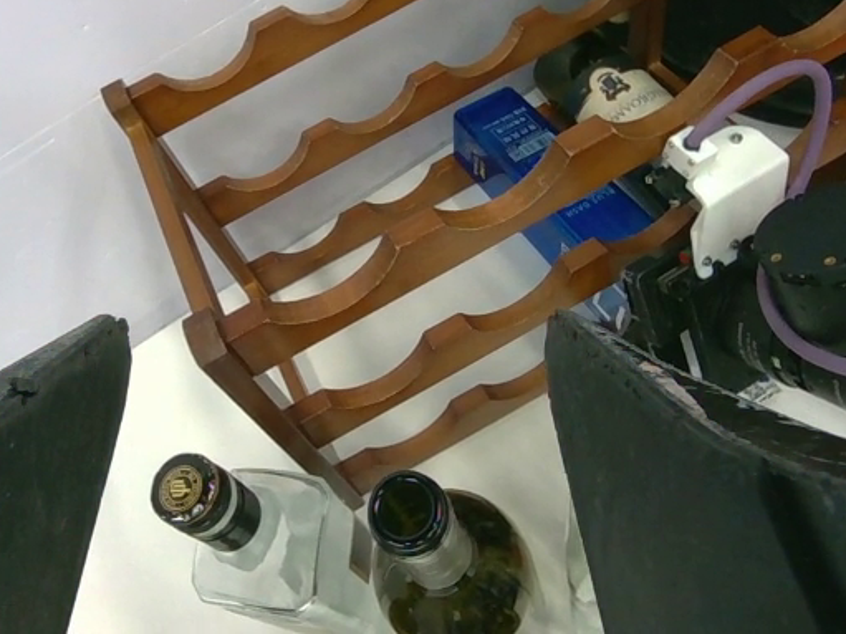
Input: Which should be considered closer to the gripper's fingertips, the dark green bottle near (452,566) or the wine rack near (247,340)?
Output: dark green bottle
Input: State whether the wine bottle near (267,518) lies to the right or left of the dark green bottle near (452,566) as seen in the image.
Output: left
Input: If someone slid the wine rack near (247,340) over to the wine bottle near (267,518), would it travel up or down in the frame?
Output: down
Input: Picture the gripper moving 1 centimetre forward the way it points: would its fingertips end up short of the wine bottle near (267,518)? Write 1 for yes and 0 for no.
Output: 1
